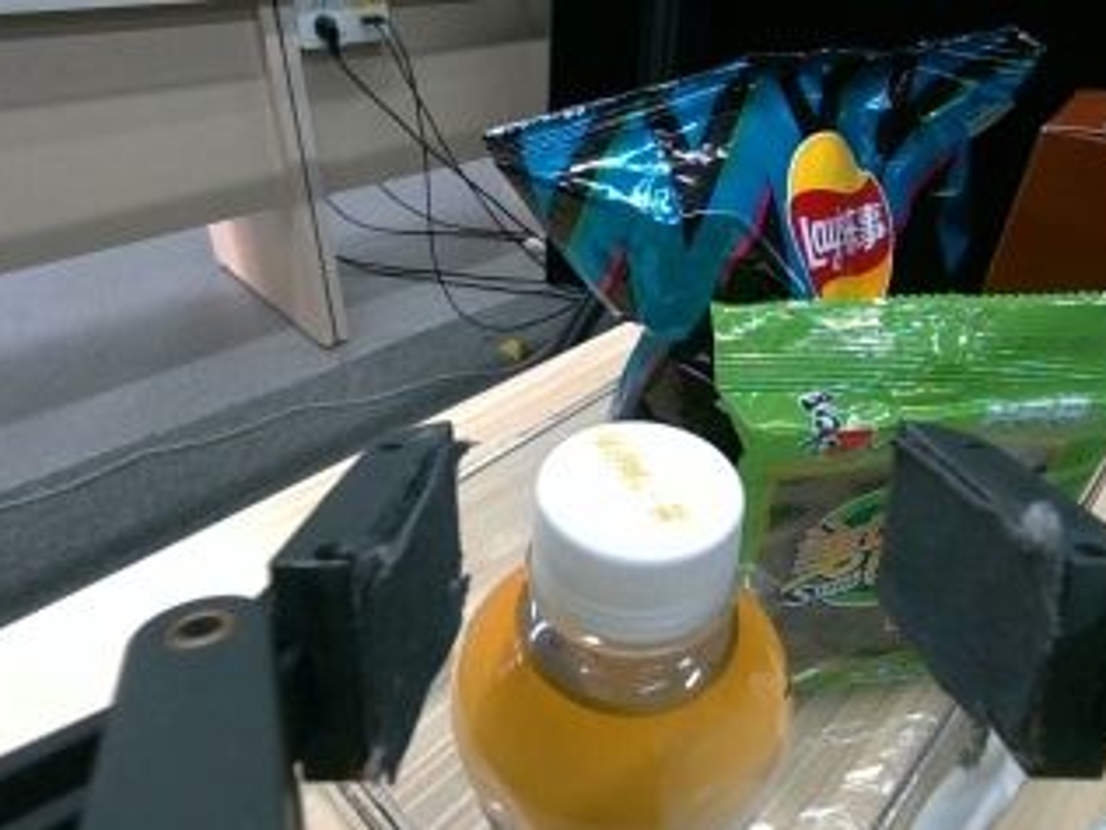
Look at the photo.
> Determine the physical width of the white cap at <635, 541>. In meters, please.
Around 0.027 meters, I'd say.
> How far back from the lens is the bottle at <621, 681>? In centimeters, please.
That's 11.0 centimeters.
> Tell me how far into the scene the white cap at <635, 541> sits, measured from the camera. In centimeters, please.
About 9.9 centimeters.
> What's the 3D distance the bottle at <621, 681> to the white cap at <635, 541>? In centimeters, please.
Straight line: 2.4 centimeters.
